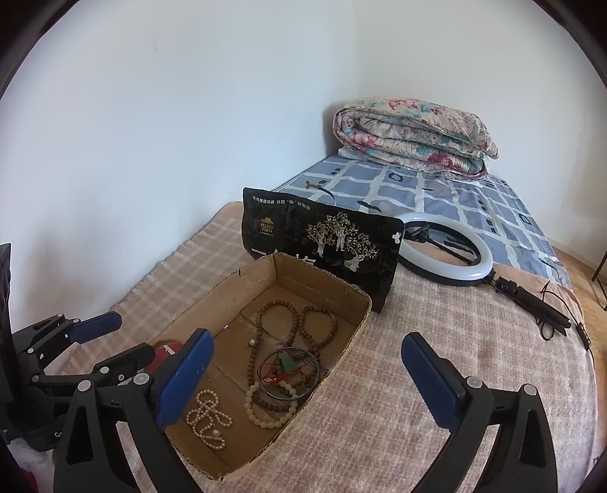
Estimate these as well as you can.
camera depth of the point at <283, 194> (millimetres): 305
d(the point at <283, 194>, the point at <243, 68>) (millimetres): 447
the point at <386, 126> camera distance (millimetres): 832
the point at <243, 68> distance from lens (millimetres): 428
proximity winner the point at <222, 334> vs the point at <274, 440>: point at <274, 440>
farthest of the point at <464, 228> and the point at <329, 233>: point at <464, 228>
